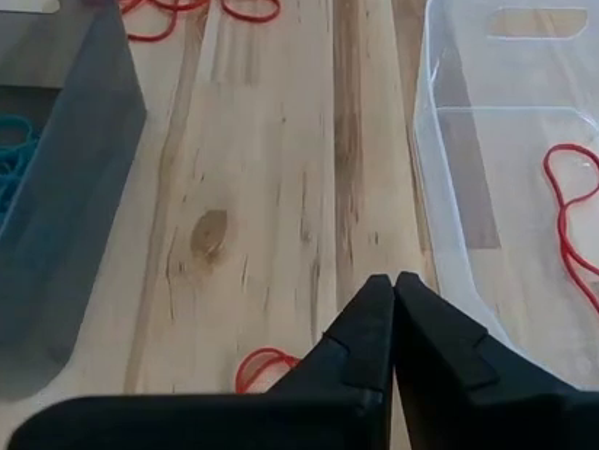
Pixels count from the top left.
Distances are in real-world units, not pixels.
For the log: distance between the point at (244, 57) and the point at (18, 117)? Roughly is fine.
136 millimetres.
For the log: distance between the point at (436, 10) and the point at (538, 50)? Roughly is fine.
134 millimetres.
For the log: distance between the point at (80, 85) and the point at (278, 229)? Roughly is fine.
110 millimetres.
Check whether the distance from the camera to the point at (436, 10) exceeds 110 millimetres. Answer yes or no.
Yes.
